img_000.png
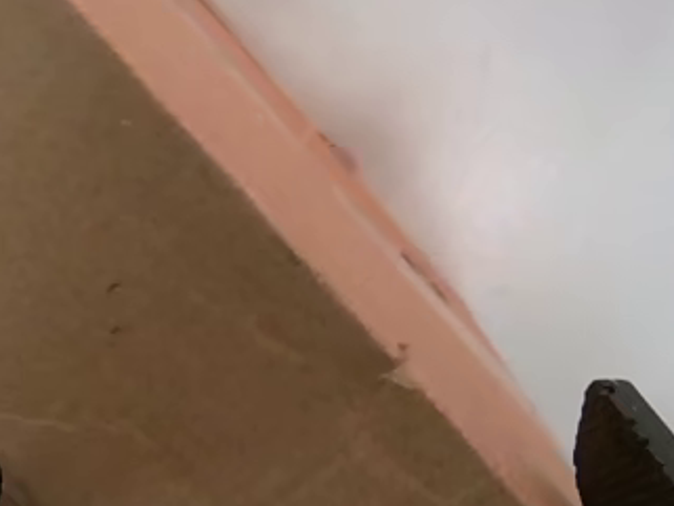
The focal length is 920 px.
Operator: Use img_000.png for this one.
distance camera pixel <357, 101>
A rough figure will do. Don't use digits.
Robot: three hundred twenty-three millimetres
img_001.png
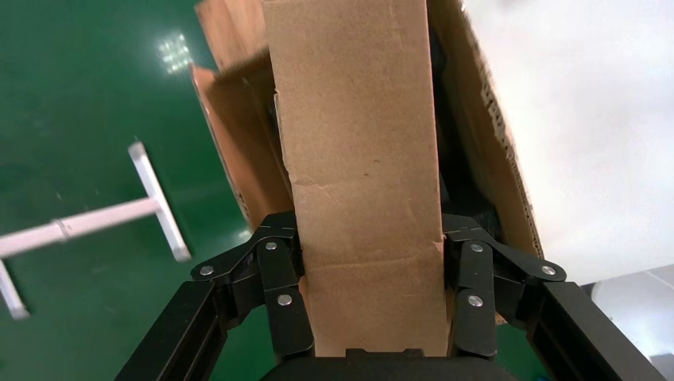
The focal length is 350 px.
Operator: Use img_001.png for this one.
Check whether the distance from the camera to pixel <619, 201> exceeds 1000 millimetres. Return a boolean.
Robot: false
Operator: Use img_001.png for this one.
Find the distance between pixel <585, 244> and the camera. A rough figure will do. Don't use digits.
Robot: five hundred five millimetres
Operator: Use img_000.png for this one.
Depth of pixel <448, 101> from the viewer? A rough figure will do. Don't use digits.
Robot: three hundred twenty-nine millimetres
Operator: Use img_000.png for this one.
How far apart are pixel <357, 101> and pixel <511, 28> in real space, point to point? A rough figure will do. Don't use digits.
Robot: fifty-six millimetres
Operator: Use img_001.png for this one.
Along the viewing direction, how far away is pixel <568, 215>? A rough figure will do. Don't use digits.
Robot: four hundred ninety-seven millimetres
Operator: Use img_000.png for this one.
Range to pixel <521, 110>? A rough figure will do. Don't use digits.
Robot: three hundred thirty-four millimetres
